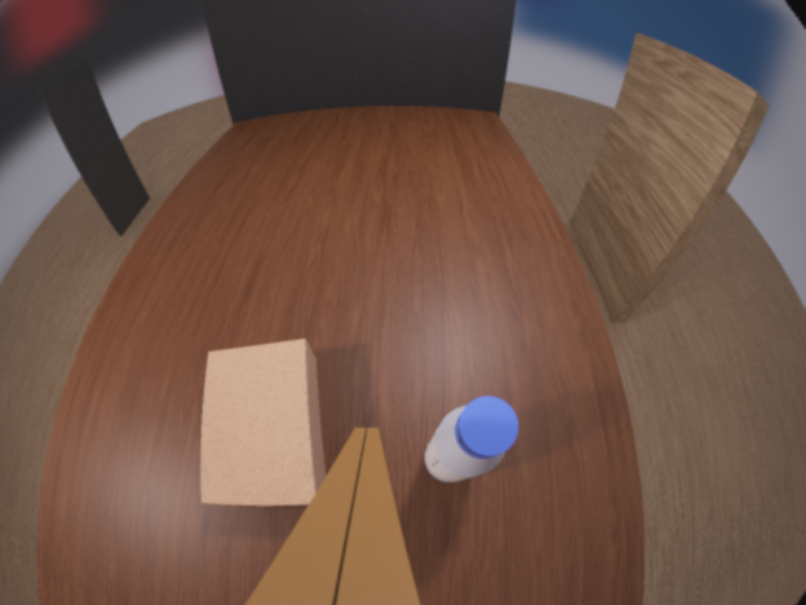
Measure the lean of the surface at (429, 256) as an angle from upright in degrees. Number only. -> 90
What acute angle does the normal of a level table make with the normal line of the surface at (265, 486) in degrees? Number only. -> 0
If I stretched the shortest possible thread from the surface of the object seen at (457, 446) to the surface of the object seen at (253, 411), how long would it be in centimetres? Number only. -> 8.2
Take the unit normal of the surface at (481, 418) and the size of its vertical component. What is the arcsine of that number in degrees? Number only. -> 90
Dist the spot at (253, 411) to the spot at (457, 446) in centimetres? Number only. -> 15.8
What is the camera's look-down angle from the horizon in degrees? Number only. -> 54
